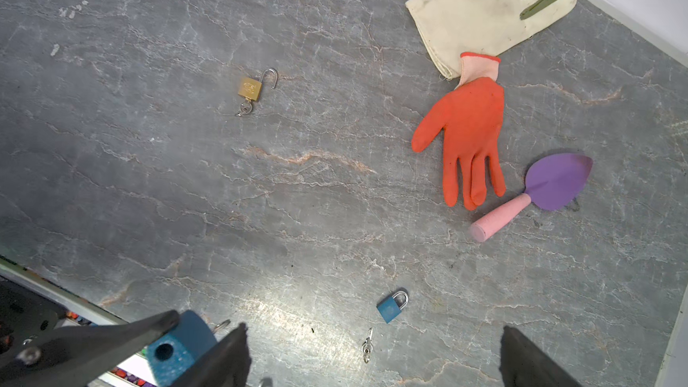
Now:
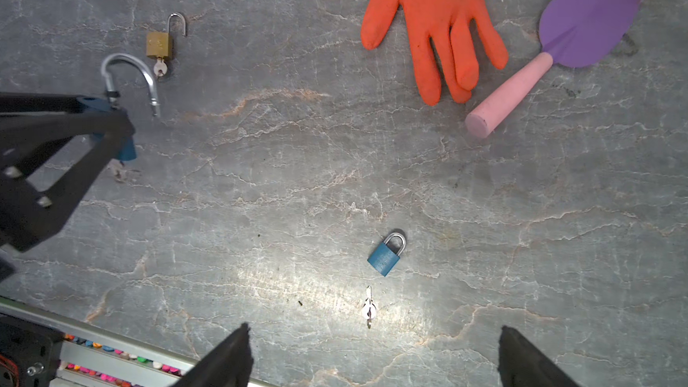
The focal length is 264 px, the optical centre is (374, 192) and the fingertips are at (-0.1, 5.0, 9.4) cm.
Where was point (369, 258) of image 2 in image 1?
[378, 305]
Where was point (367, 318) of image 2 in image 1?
[364, 353]
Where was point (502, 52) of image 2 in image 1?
[502, 186]
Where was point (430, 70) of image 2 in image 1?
[454, 182]
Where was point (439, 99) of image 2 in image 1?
[455, 203]
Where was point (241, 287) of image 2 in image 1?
[265, 306]
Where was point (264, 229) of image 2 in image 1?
[298, 261]
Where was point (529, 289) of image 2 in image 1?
[485, 355]
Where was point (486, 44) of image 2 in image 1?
[493, 177]
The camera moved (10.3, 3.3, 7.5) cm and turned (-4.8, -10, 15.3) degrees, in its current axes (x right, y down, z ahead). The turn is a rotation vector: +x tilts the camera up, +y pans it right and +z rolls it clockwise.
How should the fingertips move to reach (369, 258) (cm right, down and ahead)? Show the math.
In image 1: (378, 305)
Lens distortion: small
Corrected for the turn = (378, 305) rotated by (4.8, 10, -15.3) degrees = (450, 271)
Parallax in x = 450 - 369 = 81 px
Pixels from centre = 450 - 374 = 76 px
Depth = (focal length · move right - pixels from centre · move ahead) / parallax = (264 · 10.3 - 76 · 7.5) / 81 = (2719.2 - 570) / 81 = 2149.2 / 81 = 26.5 cm
Right of the camera ≈ -0.4 cm
Down from the camera ≈ 6.2 cm
Offset = (right, down, depth) - fingertips = (-0.4, 6.2, 26.5) - (-0.1, 5.0, 9.4) = (-0.3, 1.2, 17.1) cm
Would closing now pinch that exact spot? no
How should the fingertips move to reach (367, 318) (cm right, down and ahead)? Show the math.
In image 1: (364, 353)
Lens distortion: small
Corrected for the turn = (364, 353) rotated by (4.8, 10, -15.3) degrees = (448, 318)
Parallax in x = 448 - 367 = 81 px
Pixels from centre = 448 - 374 = 74 px
Depth = (focal length · move right - pixels from centre · move ahead) / parallax = (264 · 10.3 - 74 · 7.5) / 81 = (2719.2 - 555) / 81 = 2164.2 / 81 = 26.7 cm
Right of the camera ≈ -0.6 cm
Down from the camera ≈ 11.9 cm
Offset = (right, down, depth) - fingertips = (-0.6, 11.9, 26.7) - (-0.1, 5.0, 9.4) = (-0.5, 6.9, 17.3) cm
Would closing now pinch that exact spot? no
